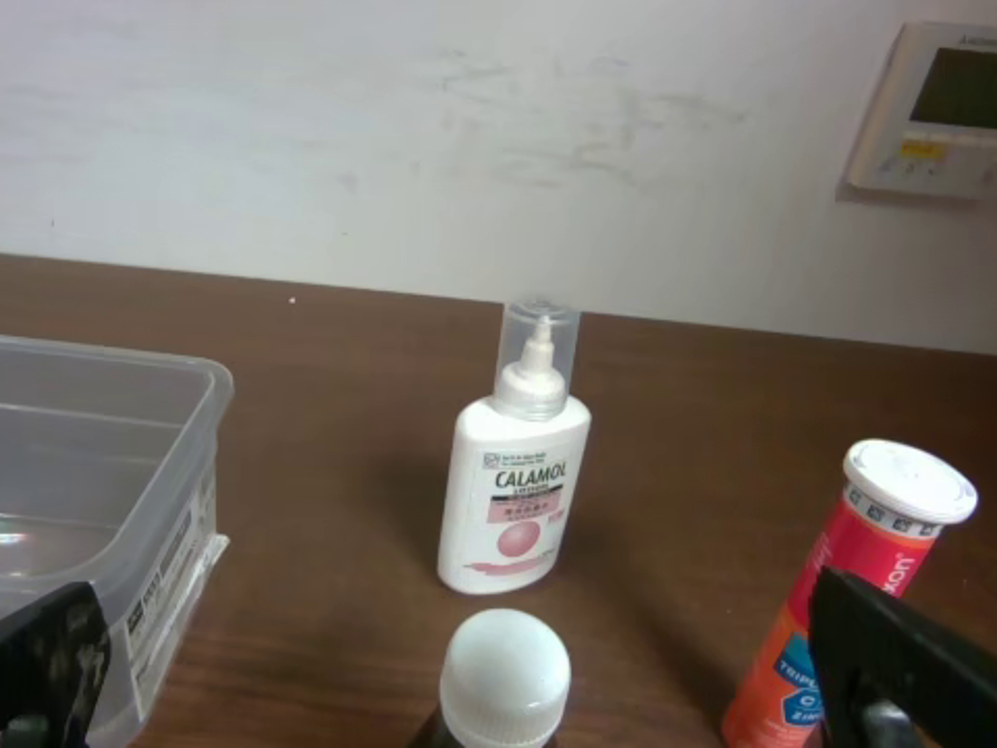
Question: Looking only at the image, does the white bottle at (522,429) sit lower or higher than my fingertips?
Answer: Higher

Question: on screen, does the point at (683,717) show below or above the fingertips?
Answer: Below

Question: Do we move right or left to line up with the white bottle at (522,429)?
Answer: Right

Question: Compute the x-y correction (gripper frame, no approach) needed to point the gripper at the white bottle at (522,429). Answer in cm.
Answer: Right 3.7 centimeters, then down 6.5 centimeters

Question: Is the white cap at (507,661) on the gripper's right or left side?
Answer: Right

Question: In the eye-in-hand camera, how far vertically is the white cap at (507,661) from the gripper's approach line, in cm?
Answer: Down 5.8 centimeters

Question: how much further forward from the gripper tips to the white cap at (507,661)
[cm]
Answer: 4.5 centimeters

